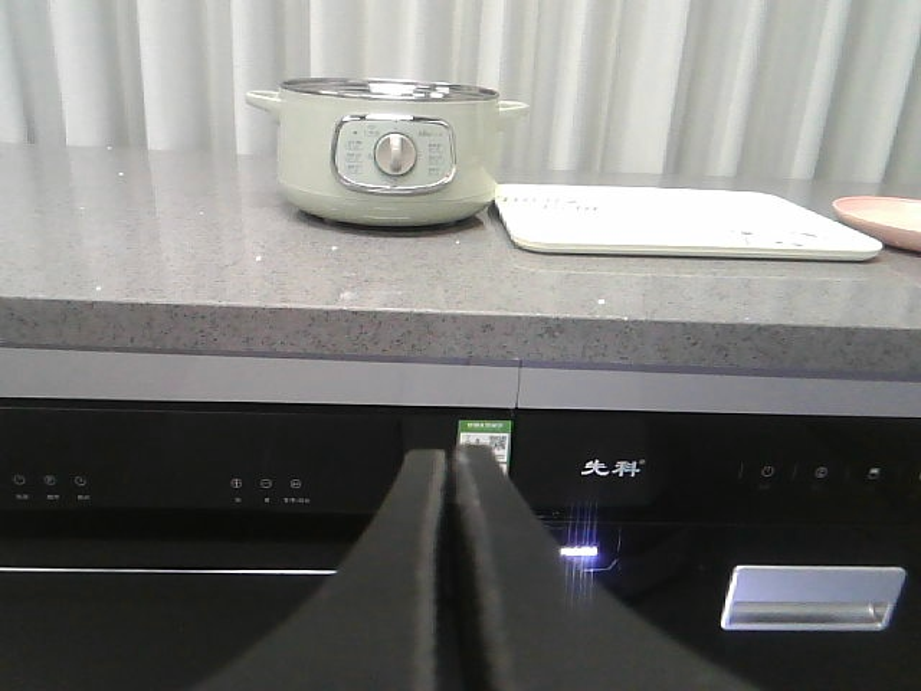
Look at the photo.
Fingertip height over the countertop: 12.6 cm
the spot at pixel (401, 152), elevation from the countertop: 8.6 cm
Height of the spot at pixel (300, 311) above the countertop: 0.0 cm
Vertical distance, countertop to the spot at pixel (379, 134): 10.1 cm
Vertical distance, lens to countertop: 19.9 cm
